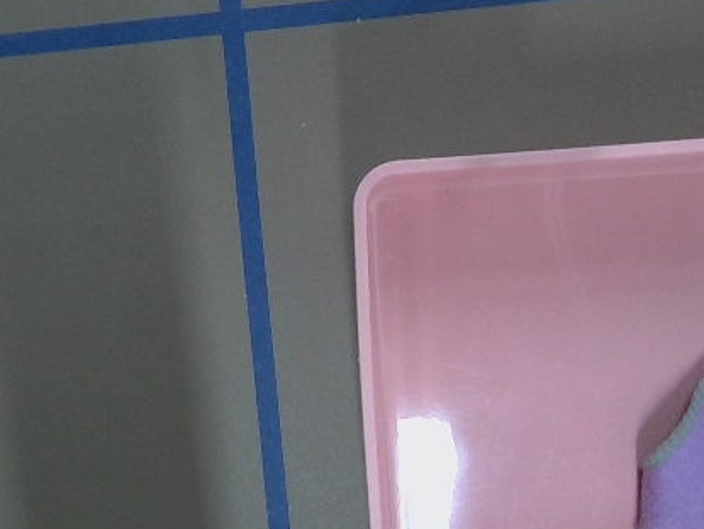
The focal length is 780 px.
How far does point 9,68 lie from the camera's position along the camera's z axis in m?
0.349

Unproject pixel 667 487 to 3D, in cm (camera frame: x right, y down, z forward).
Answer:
(14.0, 9.9, 36.1)

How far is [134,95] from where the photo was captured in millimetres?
352

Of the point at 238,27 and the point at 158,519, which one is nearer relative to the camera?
the point at 238,27

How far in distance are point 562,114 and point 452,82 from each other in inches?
2.03

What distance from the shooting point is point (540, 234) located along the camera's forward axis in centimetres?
36.1

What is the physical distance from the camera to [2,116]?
0.351 metres

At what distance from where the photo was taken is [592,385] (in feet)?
1.211

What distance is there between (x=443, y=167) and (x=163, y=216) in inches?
6.13

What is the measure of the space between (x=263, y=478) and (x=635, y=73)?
0.252 m

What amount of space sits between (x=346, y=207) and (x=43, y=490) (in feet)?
0.655

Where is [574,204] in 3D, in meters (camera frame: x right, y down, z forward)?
(0.099, -0.027, 0.360)

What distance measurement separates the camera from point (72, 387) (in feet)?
1.199

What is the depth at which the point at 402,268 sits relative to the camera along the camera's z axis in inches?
14.19

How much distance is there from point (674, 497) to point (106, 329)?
0.269 metres

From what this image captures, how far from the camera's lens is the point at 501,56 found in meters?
0.356

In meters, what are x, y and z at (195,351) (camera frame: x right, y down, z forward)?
(-0.073, 0.041, 0.365)

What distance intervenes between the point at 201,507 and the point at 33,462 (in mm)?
84

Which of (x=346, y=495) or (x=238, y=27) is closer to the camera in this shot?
(x=238, y=27)

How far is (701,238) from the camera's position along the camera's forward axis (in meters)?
0.363
